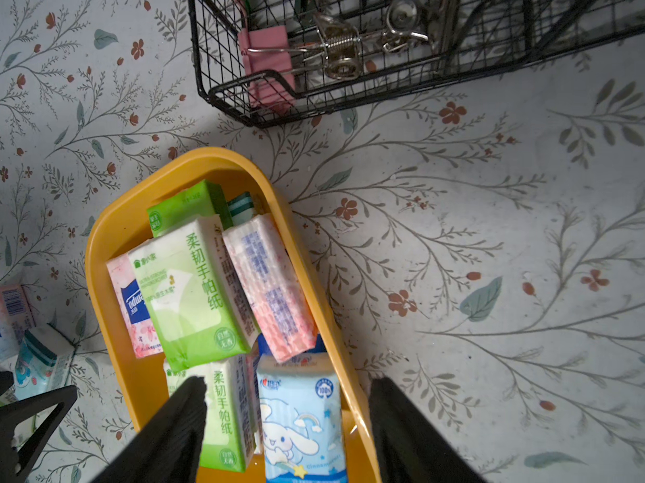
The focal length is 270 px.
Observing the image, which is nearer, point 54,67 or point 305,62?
point 305,62

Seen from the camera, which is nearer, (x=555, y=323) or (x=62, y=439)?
(x=555, y=323)

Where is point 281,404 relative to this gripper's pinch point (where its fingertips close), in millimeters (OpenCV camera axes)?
(-15, 45, 73)

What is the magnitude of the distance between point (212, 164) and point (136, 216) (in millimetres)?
80

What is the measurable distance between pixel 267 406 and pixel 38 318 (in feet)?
1.11

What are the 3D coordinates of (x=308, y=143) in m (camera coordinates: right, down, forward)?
(-0.012, -0.074, 0.219)

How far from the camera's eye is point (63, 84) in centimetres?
26.7

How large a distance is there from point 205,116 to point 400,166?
0.572 feet

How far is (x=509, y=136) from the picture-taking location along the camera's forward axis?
7.60 inches

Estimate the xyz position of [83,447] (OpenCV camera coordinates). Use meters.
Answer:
(-0.286, 0.230, 0.296)

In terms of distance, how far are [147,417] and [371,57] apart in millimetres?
301

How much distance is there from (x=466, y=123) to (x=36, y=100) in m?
0.45

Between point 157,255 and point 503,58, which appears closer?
point 157,255

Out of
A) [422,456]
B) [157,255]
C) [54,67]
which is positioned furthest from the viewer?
[54,67]

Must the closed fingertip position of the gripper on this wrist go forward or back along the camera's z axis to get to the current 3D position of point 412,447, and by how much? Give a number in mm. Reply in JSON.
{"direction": "back", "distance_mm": 26}

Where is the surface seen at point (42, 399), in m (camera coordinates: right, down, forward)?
(-0.233, 0.123, 0.201)

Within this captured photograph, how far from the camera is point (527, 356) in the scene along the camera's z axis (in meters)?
0.20

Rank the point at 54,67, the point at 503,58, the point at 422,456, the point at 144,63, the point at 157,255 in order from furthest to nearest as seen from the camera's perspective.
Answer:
the point at 54,67 > the point at 144,63 > the point at 503,58 > the point at 157,255 > the point at 422,456

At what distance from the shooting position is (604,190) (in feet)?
0.61

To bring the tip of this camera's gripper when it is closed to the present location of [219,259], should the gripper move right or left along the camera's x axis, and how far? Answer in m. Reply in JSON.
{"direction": "left", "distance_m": 0.050}

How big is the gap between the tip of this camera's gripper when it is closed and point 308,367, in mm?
83

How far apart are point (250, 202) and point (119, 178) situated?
17.0cm

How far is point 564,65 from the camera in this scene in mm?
185

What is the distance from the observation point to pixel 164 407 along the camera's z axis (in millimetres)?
73

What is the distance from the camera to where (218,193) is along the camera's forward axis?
0.619 feet

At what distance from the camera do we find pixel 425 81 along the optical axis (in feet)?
0.62

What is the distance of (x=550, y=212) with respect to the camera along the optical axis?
0.19m
